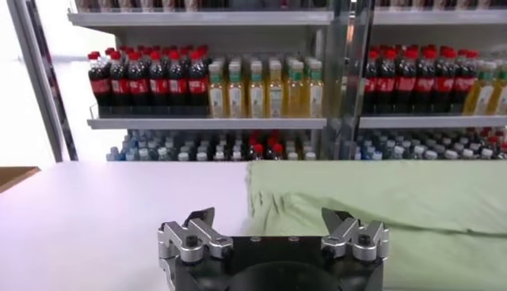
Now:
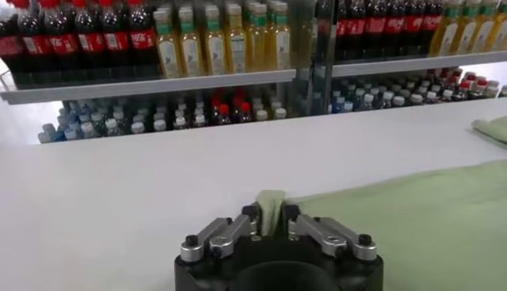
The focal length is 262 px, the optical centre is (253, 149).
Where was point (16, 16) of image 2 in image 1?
[110, 64]
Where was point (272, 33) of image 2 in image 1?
[307, 86]
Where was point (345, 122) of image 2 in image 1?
[350, 166]
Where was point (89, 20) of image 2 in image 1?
[160, 69]
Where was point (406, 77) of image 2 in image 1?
[443, 132]
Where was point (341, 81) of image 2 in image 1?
[374, 132]
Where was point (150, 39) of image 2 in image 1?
[204, 85]
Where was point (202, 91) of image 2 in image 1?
[242, 131]
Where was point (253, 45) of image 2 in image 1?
[290, 95]
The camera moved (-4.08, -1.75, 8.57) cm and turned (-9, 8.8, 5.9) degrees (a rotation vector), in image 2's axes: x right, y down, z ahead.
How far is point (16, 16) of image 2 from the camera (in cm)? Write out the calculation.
Same point in image 1: (110, 64)
Lens distortion: small
Corrected for the turn = (110, 64) rotated by (9, -8.8, -5.9) degrees = (28, 24)
Shift in x = 28 - 16 = 12 px
Pixels from centre = 28 - 253 = -225 px
Depth = (focal length · move right - pixels from centre · move ahead) / shift = (262 · (-4.08) - (-225) · 8.57) / 12 = (-1068.96 - (-1928.25)) / 12 = 859.29 / 12 = 71.6 cm
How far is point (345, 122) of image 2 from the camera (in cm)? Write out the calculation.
Same point in image 1: (350, 166)
Lens distortion: small
Corrected for the turn = (350, 166) rotated by (9, -8.8, -5.9) degrees = (306, 117)
Shift in x = 306 - 345 = -39 px
Pixels from centre = 306 - 253 = 53 px
Depth = (focal length · move right - pixels from centre · move ahead) / shift = (262 · (-4.08) - 53 · 8.57) / (-39) = (-1068.96 - 454.21) / (-39) = -1523.17 / (-39) = 39.1 cm
